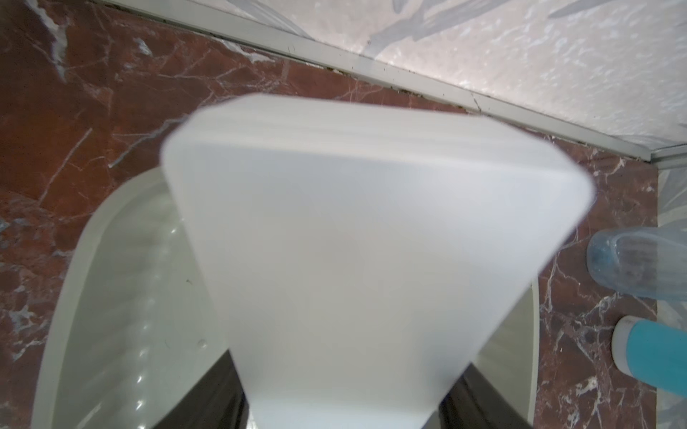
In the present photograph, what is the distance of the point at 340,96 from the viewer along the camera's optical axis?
24.1 centimetres

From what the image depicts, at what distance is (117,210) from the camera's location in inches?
5.22

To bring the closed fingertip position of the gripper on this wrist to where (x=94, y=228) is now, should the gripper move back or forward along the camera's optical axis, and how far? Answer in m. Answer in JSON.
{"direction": "forward", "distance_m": 0.034}

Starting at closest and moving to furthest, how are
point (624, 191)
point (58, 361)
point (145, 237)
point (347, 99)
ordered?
1. point (58, 361)
2. point (145, 237)
3. point (347, 99)
4. point (624, 191)

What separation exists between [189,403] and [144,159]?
19.1 centimetres

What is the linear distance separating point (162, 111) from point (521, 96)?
41.8 centimetres

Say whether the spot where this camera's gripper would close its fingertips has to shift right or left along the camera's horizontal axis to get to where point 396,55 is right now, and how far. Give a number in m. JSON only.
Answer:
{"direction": "right", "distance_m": 0.061}

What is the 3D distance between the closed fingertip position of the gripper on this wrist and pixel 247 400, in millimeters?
36

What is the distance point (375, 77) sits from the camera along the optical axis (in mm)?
266

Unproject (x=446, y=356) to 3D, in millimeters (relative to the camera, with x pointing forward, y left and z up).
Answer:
(63, -27, -35)

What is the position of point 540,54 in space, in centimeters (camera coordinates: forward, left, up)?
(25.7, -21.2, 15.9)

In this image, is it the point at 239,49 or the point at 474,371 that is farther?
the point at 239,49

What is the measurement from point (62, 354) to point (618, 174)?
0.658 metres

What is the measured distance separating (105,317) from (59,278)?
0.060m

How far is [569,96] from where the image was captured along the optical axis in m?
0.325

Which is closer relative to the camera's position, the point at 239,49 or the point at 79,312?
the point at 79,312

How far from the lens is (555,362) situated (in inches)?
12.96

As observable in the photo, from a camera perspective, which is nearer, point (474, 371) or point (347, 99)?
point (474, 371)

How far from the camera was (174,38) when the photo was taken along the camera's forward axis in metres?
0.197

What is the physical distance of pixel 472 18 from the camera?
8.67 inches

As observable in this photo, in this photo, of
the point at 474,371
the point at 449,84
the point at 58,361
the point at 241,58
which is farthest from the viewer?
the point at 449,84

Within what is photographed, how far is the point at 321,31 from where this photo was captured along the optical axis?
9.56 inches

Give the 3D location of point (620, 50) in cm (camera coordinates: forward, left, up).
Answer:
(24.7, -28.6, 15.6)

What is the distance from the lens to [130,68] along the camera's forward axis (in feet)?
0.614

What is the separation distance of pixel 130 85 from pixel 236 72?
8.0 cm

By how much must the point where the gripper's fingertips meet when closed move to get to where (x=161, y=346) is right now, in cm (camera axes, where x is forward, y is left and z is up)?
(9.0, 13.9, -4.6)

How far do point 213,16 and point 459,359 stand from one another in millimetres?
288
